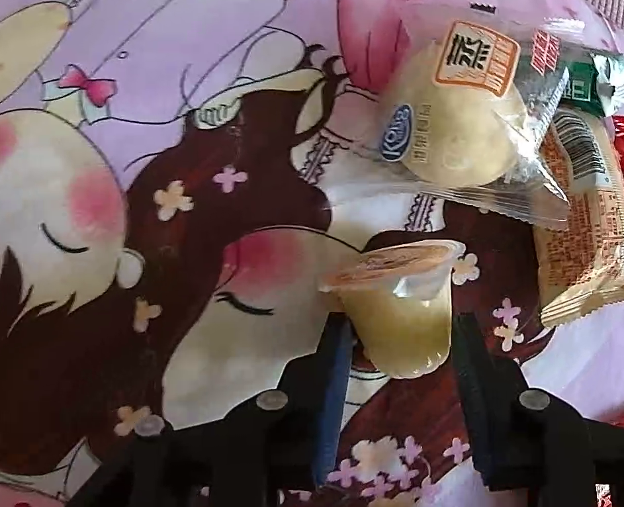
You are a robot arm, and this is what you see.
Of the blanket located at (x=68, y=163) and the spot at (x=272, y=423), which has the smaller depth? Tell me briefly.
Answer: That's the spot at (x=272, y=423).
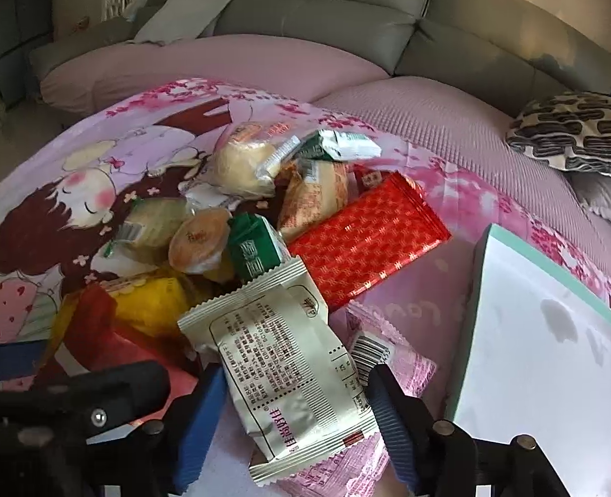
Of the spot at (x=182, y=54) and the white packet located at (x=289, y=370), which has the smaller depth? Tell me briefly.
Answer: That's the white packet located at (x=289, y=370).
